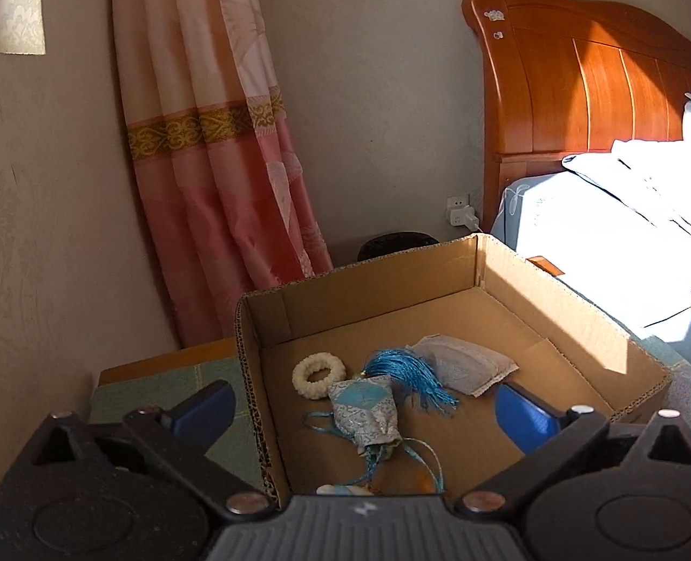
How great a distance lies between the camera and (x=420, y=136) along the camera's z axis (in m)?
1.163

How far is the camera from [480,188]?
1.291 meters

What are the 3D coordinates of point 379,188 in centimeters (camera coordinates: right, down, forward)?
(10.2, -28.2, 121.1)

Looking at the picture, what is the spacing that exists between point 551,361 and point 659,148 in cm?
97.0

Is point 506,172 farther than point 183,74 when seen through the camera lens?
Yes

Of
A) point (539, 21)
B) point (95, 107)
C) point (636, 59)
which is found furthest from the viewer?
point (636, 59)

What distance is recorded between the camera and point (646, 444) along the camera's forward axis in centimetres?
6.0

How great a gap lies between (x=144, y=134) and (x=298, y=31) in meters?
0.579

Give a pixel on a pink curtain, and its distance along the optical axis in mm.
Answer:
(219, 143), 654 mm

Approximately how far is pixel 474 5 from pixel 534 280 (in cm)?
100.6

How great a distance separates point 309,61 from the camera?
98.7cm

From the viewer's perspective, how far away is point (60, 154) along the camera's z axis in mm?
369

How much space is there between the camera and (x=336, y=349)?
358mm

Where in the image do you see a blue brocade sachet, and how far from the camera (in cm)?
(365, 410), 25.4 cm

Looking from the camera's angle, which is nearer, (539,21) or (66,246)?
(66,246)

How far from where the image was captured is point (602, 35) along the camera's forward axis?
991 millimetres

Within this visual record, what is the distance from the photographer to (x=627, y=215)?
0.812 meters

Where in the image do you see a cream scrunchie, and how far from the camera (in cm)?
[317,374], 32.3 cm

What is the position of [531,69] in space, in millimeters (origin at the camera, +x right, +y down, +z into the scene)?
(534, -623, 968)

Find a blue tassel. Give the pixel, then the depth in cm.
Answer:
(408,375), 29.8 cm

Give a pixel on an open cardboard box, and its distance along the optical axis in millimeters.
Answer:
(386, 284), 380 millimeters

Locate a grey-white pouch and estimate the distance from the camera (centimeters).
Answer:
(459, 364), 27.8 centimeters

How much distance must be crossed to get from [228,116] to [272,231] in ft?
0.778
